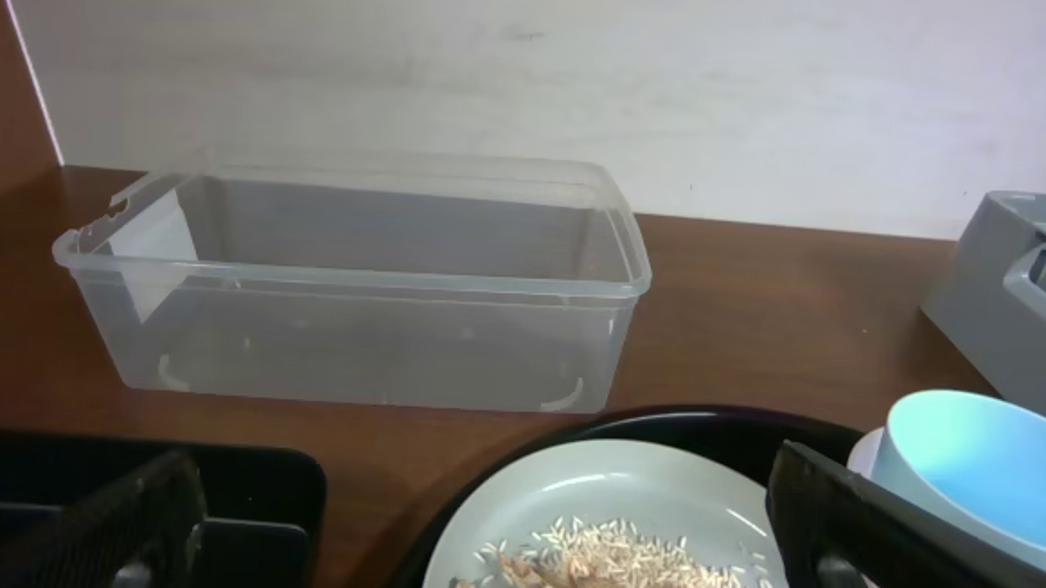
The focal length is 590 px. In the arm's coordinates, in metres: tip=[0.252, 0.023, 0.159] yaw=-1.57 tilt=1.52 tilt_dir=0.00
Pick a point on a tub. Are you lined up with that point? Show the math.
Tub: at (363, 288)
Where the gripper would land if it went straight down: below the image
Error right in the image: about -0.059 m
Error up in the image: about 0.181 m
Image right, in the arm's axes = (cos(yaw), sin(yaw)) = (cos(-1.57), sin(-1.57)) = (0.001, -1.000)
Image up, in the arm's axes = (-sin(yaw), cos(yaw)) = (1.000, 0.001)
Move = error right * image right + error up * image up = -0.059 * (0.001, -1.000) + 0.181 * (1.000, 0.001) = (0.181, 0.059) m
Target = tip + move = (0.252, 0.023) + (0.181, 0.059) = (0.433, 0.082) m
Distance to move = sqrt(0.181^2 + 0.059^2) = 0.190 m
Lined up (within 0.02 m)? 0.190 >= 0.02, so no
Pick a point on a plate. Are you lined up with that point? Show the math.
Plate: at (635, 504)
Where the gripper would land if it went straight down: below the image
Error right in the image: about 0.080 m
Error up in the image: about 0.127 m
Image right, in the arm's axes = (cos(yaw), sin(yaw)) = (cos(-1.57), sin(-1.57)) = (0.001, -1.000)
Image up, in the arm's axes = (-sin(yaw), cos(yaw)) = (1.000, 0.001)
Move = error right * image right + error up * image up = 0.080 * (0.001, -1.000) + 0.127 * (1.000, 0.001) = (0.127, -0.080) m
Target = tip + move = (0.252, 0.023) + (0.127, -0.080) = (0.379, -0.057) m
Distance to move = sqrt(0.127^2 + (-0.080)^2) = 0.150 m
Lined up (within 0.02 m)? 0.150 >= 0.02, so no
